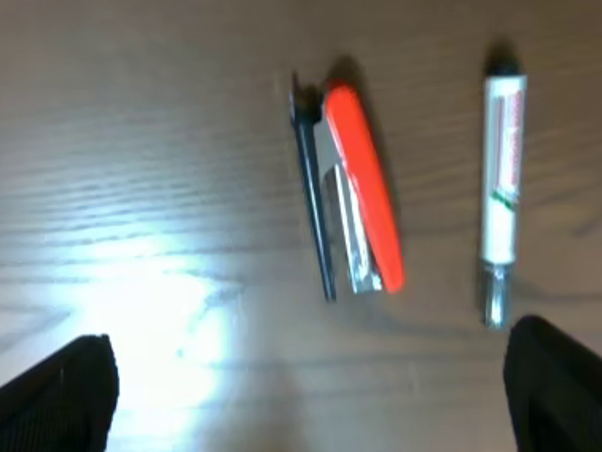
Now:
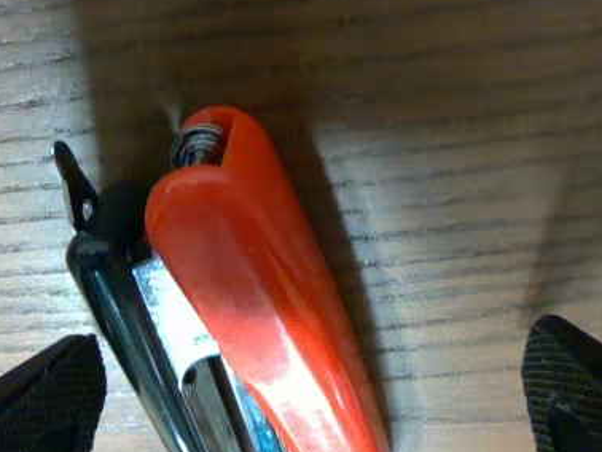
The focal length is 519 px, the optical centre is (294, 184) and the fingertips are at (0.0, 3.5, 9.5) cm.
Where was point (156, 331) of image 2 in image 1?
[317, 159]
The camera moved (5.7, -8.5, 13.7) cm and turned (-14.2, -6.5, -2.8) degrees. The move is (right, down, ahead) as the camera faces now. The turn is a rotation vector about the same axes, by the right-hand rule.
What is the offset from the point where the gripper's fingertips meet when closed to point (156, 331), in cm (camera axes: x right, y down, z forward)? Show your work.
In image 1: (317, 159)
Lens distortion: small
Without the rotation = (317, 159) rotated by (14.2, 6.5, 2.8) degrees = (384, 27)
Disparity in y = 27 - 331 = -304 px
Pixels from centre = 27 - 184 = -157 px
Depth = (focal length · move down - pixels from centre · move ahead) / disparity = (519 · (-8.5) - (-157) · 13.7) / (-304) = (-4411.5 - (-2150.9)) / (-304) = -2260.6 / (-304) = 7.4 cm
Right of the camera = (x - centre x) · depth / focal length = (156 - 294) · 7.4 / 519 = -2.0 cm
Down from the camera = (y - centre y) · depth / focal length = (331 - 184) · 7.4 / 519 = 2.1 cm
Offset = (right, down, depth) - fingertips = (-2.0, 2.1, 7.4) - (0.0, 3.5, 9.5) = (-2.0, -1.4, -2.1) cm
Between the fingers? no
